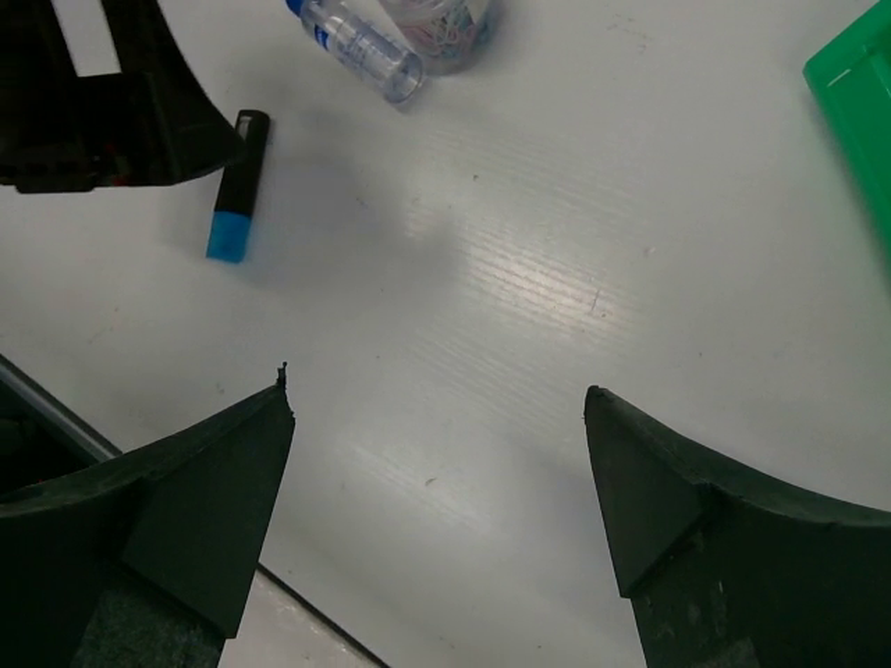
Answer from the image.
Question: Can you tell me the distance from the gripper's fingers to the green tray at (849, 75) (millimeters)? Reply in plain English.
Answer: From the end effector fingertips to the green tray at (849, 75) it is 223 mm.

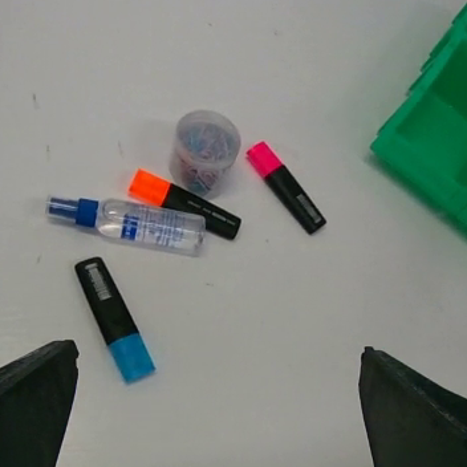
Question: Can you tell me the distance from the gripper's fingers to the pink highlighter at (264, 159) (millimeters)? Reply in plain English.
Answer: From the end effector fingertips to the pink highlighter at (264, 159) it is 394 mm.

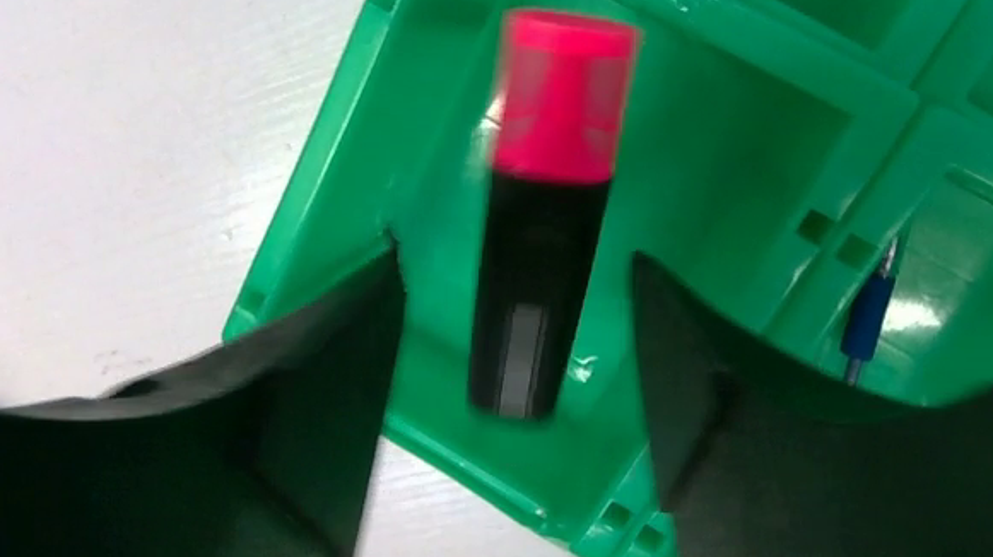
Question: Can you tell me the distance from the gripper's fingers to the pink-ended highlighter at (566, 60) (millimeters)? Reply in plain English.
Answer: From the end effector fingertips to the pink-ended highlighter at (566, 60) it is 48 mm.

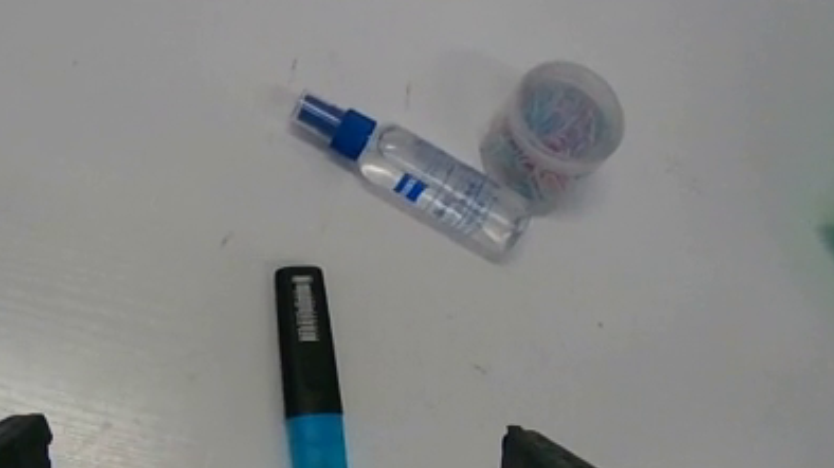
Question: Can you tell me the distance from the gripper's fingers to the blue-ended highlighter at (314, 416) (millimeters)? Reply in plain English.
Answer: From the end effector fingertips to the blue-ended highlighter at (314, 416) it is 230 mm.

